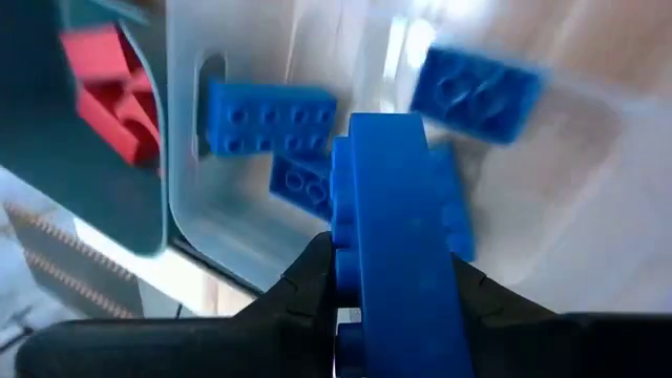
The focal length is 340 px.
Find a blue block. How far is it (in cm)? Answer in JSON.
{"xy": [477, 93], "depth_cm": 15.4}
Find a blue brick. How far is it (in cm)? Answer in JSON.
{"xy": [412, 340], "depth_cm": 6.1}
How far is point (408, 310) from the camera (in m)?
0.064
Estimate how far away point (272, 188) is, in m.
0.219
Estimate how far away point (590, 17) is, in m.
0.144
